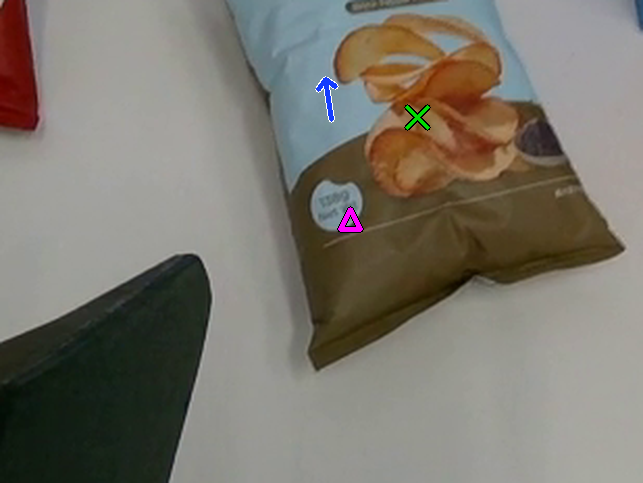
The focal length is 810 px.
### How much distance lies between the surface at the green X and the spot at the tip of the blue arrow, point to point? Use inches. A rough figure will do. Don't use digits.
Two inches.

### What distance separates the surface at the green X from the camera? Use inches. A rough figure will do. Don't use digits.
Sixteen inches.

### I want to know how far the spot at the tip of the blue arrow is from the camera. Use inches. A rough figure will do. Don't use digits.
Seventeen inches.

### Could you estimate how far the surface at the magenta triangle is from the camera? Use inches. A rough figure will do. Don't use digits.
Sixteen inches.

